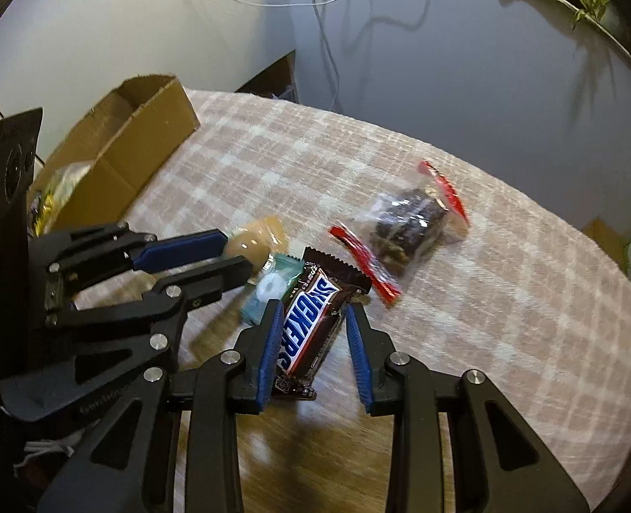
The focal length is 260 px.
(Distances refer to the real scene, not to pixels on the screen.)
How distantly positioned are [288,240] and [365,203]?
0.06 meters

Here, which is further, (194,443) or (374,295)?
(374,295)

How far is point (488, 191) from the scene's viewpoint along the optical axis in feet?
0.52

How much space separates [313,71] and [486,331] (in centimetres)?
73.4

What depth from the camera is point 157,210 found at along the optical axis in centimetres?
18.6

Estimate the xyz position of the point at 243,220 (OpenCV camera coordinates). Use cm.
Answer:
(-4.9, -2.4, 17.1)

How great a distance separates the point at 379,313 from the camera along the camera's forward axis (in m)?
0.14

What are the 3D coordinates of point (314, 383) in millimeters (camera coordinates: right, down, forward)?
(0, 68, 127)

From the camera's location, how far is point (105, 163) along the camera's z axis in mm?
146

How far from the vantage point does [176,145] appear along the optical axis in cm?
21.1

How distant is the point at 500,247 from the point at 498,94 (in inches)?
18.91

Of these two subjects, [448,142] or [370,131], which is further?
[448,142]

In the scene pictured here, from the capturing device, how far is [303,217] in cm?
16.7

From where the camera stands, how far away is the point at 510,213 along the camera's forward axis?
5.94 inches

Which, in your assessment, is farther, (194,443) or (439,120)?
(439,120)

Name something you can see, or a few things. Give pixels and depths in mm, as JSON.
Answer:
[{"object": "cardboard box", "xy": [143, 134], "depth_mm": 169}]

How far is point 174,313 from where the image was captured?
0.10 m

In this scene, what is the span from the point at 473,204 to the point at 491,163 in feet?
1.76
